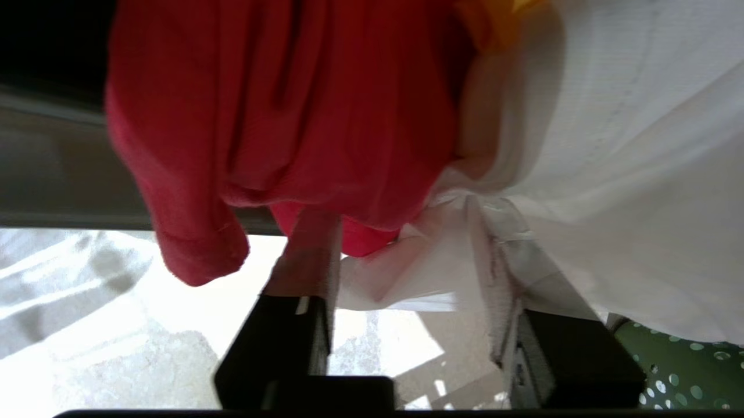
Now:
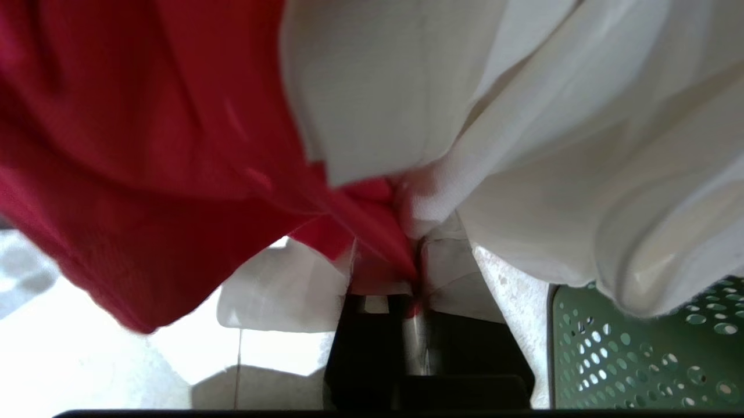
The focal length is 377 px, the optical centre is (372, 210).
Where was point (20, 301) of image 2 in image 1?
[105, 299]
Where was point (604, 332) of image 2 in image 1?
[670, 383]
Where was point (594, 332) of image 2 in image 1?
[658, 381]
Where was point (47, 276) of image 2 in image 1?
[129, 278]
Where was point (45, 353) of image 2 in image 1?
[119, 345]
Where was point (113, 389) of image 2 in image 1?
[172, 387]
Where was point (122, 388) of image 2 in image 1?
[180, 386]
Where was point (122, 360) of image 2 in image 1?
[183, 359]
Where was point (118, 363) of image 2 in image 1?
[179, 362]
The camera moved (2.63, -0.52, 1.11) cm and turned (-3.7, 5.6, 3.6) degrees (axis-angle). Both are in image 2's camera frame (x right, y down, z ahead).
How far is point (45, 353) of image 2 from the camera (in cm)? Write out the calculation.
Same point in image 1: (119, 345)
Lens distortion: small
Without the rotation = (119, 345) rotated by (3.7, -5.6, -3.6) degrees = (77, 344)
Parallax in x = 77 - 45 = 32 px
Pixels from centre = 77 - 372 = -295 px
Depth = (focal length × move right - pixels from centre × move ahead) / parallax = (377 × 2.63 - (-295) × 1.11) / 32 = (991.51 - (-327.45)) / 32 = 1318.96 / 32 = 41.2 cm
